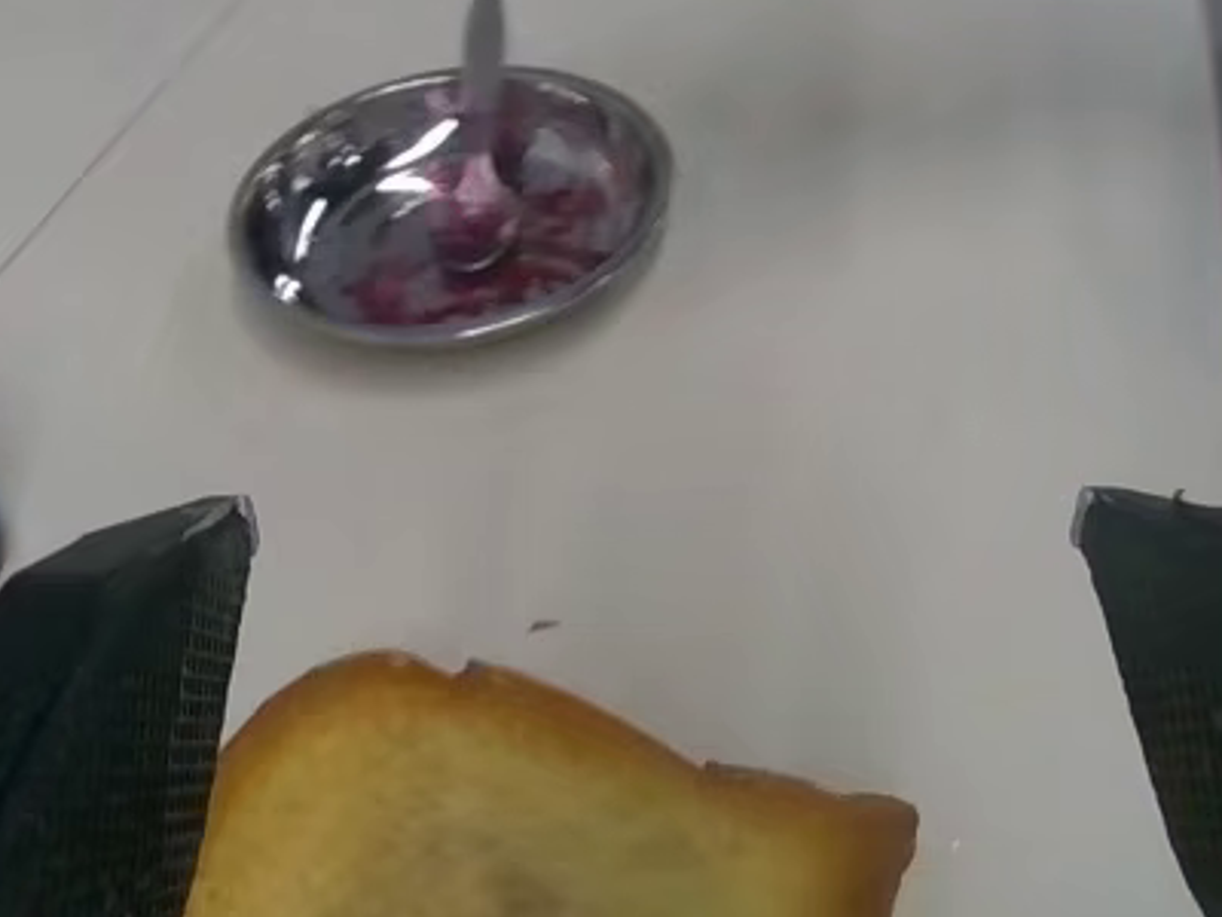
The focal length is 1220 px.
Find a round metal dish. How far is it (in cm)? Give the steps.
Pixel: (337, 215)
Opposite edges: (232, 217), (663, 200)
Size in the image = sqrt((663 - 232)^2 + (217 - 200)^2) = 431 px
Physical size: about 13.4 cm
Depth = focal length * physical size / size in the image = 1220 * 13.4 / 431 = 37.9 cm
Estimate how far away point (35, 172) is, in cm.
46.1
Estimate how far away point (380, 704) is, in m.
0.26
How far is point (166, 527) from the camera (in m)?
0.09
